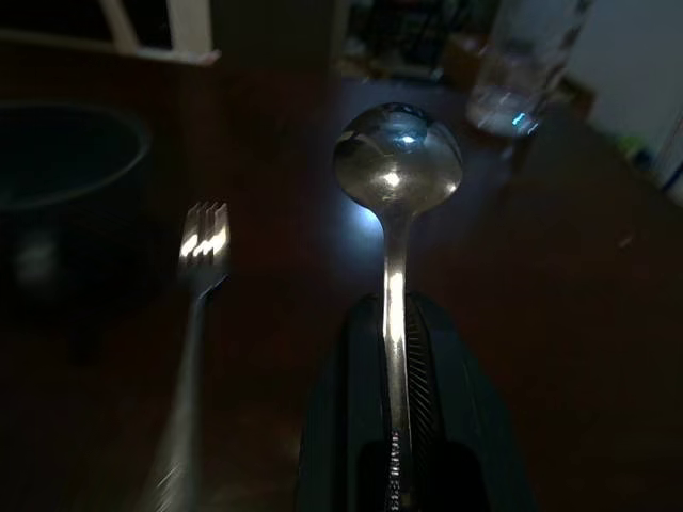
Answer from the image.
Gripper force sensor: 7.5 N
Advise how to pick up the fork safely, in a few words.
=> Grip it by the handle.
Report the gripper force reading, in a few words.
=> 7.5 N
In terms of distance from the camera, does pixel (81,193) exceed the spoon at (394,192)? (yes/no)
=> yes
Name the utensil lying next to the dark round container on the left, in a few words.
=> The metal fork.
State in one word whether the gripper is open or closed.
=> Closed
